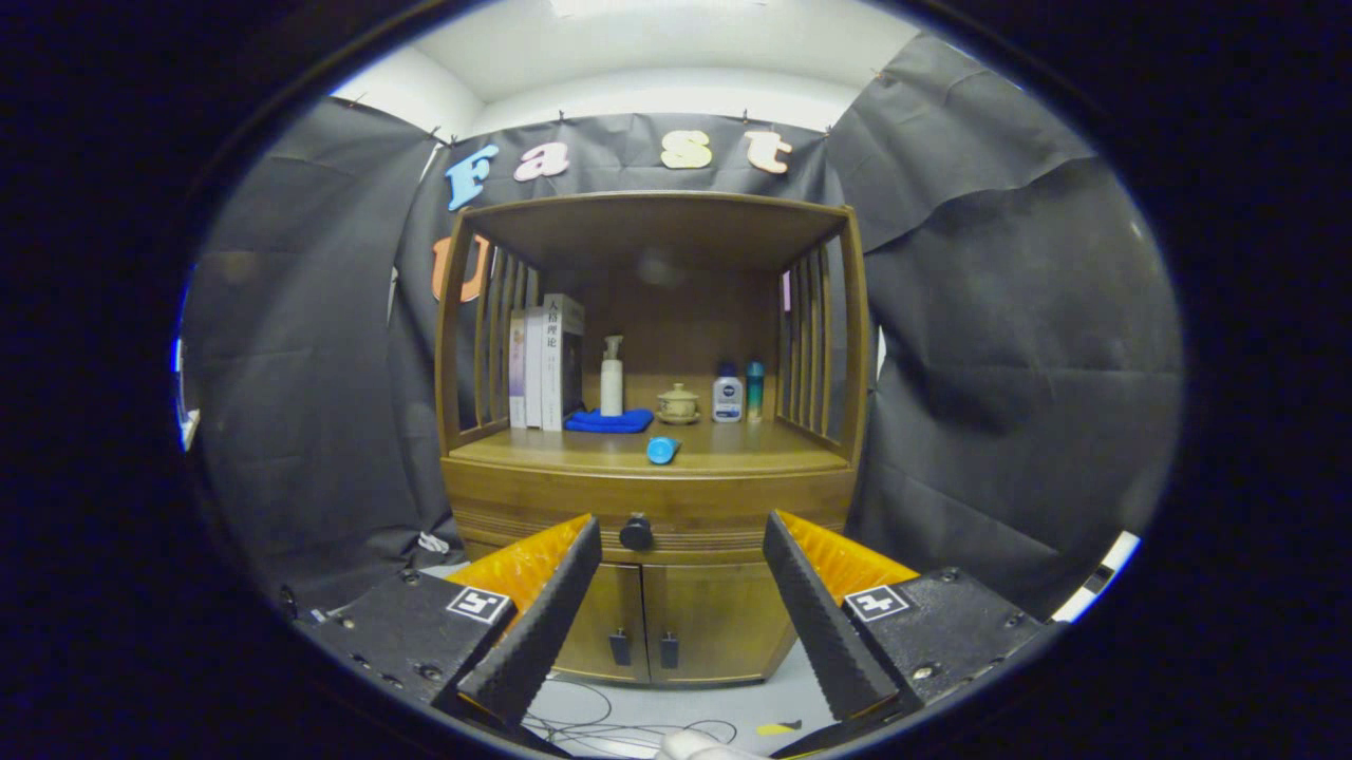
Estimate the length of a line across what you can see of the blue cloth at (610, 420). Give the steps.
Physical span ≈ 16.0 cm
Opposite edges: (564, 422), (651, 420)
Span in the image = √((651 - 564)² + (422 - 420)²) = 87 px
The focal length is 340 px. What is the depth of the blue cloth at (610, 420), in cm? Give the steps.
Depth = focal length · physical span / span in the image = 340 · 16.0 / 87 = 62.5 cm
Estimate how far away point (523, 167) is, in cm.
96.8
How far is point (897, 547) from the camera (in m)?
0.717
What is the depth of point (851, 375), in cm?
40.3
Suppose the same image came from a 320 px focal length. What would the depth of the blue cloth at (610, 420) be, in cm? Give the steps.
Depth = focal length · physical span / span in the image = 320 · 16.0 / 87 = 58.9 cm
